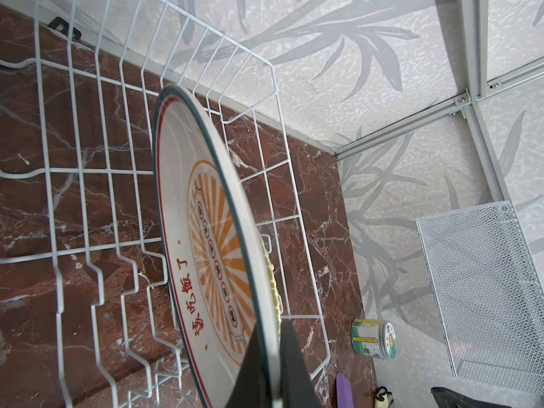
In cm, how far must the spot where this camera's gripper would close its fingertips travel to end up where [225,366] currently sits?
7.1

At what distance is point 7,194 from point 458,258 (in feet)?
2.724

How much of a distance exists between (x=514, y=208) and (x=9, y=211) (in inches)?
33.04

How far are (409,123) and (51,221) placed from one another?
818 millimetres

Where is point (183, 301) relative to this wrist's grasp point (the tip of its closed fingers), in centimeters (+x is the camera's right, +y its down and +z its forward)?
(-7.4, 2.4, 9.3)

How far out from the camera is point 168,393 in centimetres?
27.7

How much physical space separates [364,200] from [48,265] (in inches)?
30.64

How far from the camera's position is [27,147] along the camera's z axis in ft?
0.777

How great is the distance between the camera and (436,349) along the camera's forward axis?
0.626 metres

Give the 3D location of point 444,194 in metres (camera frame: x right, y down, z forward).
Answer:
(0.484, -0.024, 0.636)

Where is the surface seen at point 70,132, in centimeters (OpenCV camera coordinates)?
(-23.0, -7.7, 26.5)

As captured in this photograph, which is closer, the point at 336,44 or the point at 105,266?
the point at 105,266

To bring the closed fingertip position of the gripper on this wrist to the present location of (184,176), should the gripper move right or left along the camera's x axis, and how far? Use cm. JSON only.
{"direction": "left", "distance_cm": 5.9}

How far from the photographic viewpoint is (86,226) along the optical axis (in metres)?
0.255

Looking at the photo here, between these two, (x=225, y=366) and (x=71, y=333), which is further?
(x=71, y=333)

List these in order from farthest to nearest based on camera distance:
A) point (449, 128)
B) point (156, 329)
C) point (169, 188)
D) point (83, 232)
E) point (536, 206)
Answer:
point (449, 128), point (536, 206), point (156, 329), point (83, 232), point (169, 188)

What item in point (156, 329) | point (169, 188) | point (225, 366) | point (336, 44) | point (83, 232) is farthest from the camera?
point (336, 44)

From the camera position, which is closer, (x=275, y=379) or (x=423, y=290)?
(x=275, y=379)

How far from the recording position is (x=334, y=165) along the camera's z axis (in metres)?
0.756

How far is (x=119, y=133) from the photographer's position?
302mm

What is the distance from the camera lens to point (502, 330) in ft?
1.713

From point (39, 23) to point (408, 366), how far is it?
1.010 m

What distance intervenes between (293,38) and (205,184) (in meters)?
0.367

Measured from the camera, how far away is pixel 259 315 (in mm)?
65

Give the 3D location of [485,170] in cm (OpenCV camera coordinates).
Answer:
(52.0, -7.7, 55.2)

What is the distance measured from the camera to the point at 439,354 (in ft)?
2.038

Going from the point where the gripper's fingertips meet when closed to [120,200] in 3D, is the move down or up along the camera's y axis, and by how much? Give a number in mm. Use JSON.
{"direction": "up", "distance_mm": 55}
